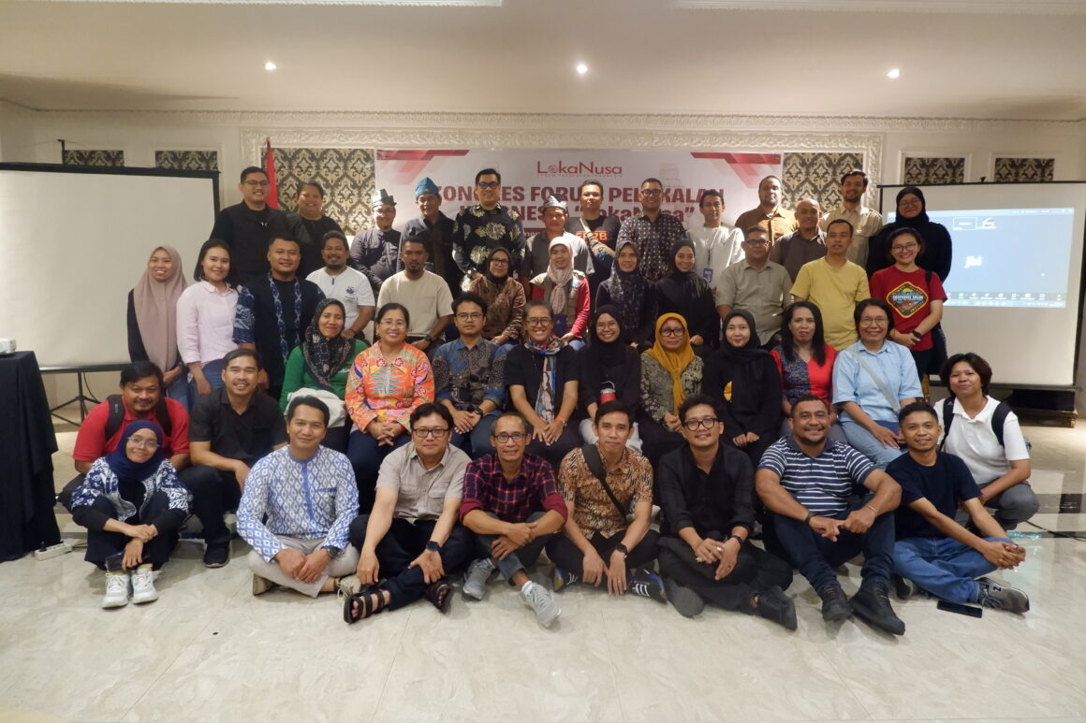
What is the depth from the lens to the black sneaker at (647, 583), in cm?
302.5
